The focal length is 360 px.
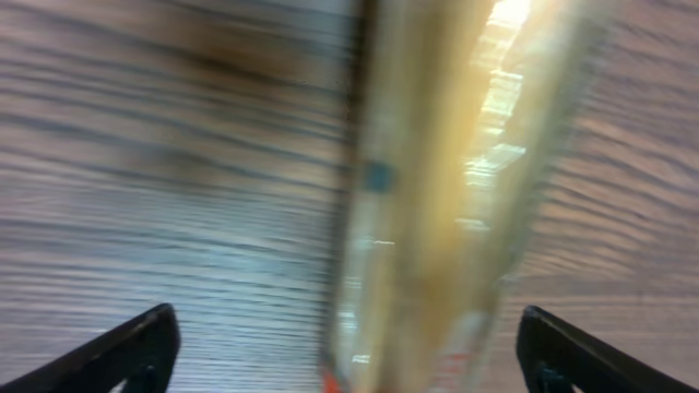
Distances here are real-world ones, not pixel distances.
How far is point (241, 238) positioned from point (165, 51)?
0.216 feet

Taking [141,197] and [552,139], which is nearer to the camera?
[141,197]

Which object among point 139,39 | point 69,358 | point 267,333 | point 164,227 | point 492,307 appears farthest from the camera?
point 492,307

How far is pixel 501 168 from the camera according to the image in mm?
142

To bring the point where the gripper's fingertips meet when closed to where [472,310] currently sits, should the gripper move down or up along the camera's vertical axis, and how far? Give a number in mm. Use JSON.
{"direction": "down", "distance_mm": 20}

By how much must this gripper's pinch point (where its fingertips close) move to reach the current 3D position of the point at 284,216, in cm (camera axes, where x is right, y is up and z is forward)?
(-2.3, 2.7, 3.6)

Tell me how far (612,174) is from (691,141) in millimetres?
40

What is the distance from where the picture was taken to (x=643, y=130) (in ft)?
0.490

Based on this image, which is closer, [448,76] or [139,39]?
[139,39]

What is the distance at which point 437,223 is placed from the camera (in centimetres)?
14.5

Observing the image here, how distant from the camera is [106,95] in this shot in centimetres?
10.5

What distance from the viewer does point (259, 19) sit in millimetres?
105

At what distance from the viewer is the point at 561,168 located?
0.148 m

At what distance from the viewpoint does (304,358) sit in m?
0.157

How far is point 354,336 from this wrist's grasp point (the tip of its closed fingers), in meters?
0.070

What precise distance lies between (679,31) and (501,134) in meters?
0.079

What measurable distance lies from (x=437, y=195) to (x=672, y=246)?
0.138 m

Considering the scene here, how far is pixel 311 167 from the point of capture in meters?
0.126

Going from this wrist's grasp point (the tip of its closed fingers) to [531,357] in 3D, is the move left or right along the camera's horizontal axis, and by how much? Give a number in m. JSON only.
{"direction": "right", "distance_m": 0.046}

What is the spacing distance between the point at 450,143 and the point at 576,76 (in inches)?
2.15

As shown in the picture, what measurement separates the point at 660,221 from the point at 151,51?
0.746 ft

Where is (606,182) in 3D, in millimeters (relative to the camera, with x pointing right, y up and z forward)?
(115, 5, 156)

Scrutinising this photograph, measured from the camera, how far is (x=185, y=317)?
0.452ft

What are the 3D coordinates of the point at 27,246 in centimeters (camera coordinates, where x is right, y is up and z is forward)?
(-10.5, -1.7, 11.6)

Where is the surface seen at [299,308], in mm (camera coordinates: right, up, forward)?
(-19, -47, 147)

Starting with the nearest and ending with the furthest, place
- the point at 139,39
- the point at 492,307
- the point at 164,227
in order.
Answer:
the point at 139,39
the point at 164,227
the point at 492,307

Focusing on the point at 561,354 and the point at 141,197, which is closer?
the point at 561,354
